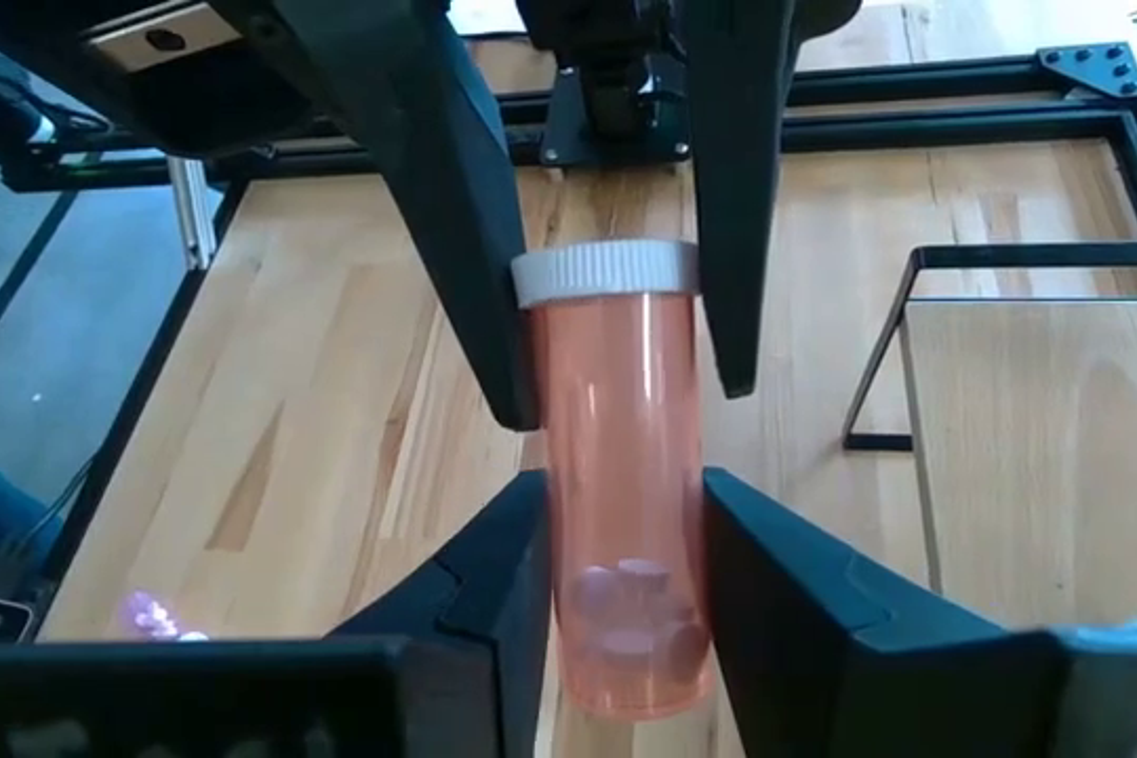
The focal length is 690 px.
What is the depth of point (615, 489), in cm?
9.5
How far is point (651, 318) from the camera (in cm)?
9.6
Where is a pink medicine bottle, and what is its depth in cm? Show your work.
Pixel: (605, 291)
Edges: (604, 243), (623, 718)
Size in the image = √((623 − 604)² + (718 − 243)²) = 475 px
Physical size ≈ 6.6 cm
Distance from the camera = focal length × physical size ÷ size in the image = 690 × 6.6 ÷ 475 = 9.6 cm
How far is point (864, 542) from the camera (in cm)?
39.2
